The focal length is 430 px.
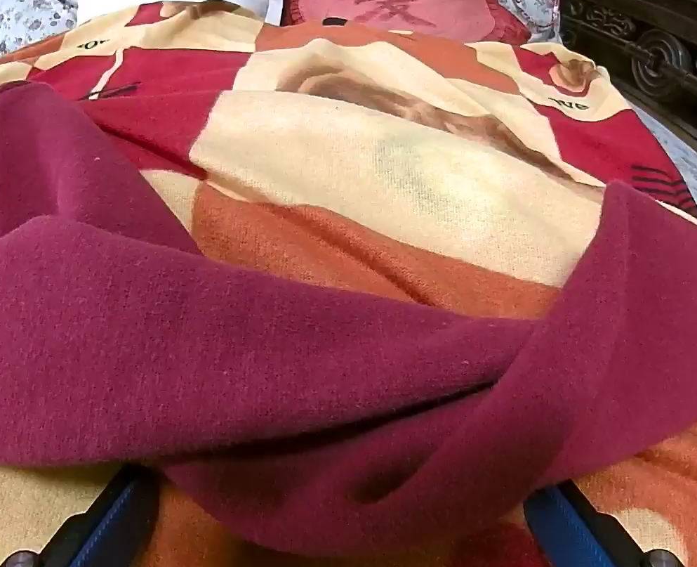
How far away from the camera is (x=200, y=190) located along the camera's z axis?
141 mm

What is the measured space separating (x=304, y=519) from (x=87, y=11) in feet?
2.949

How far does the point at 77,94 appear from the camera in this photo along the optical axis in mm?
295

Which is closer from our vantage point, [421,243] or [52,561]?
[52,561]

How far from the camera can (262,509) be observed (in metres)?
0.074

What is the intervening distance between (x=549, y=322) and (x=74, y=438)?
0.330 feet

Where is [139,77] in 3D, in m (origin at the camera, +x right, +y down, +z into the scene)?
(-0.164, -0.172, 0.294)

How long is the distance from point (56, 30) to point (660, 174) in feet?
3.261

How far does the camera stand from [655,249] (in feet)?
0.309

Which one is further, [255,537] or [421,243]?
[421,243]

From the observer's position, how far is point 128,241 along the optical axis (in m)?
0.092

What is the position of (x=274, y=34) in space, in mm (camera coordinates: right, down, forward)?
(-74, -266, 401)

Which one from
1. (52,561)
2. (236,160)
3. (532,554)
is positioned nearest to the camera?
(52,561)

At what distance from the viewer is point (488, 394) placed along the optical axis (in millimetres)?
82

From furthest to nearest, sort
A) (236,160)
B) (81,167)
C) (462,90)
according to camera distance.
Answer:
(462,90), (236,160), (81,167)

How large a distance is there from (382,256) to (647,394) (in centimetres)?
8.4

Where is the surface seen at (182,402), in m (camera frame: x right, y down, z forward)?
(-0.031, 0.022, 0.075)

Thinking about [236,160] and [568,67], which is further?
[568,67]

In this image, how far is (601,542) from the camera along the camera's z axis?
65mm

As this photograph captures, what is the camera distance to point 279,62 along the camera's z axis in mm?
284

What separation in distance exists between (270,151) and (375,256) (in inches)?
2.48

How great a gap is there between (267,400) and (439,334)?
0.127ft

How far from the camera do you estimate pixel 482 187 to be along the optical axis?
0.158 meters
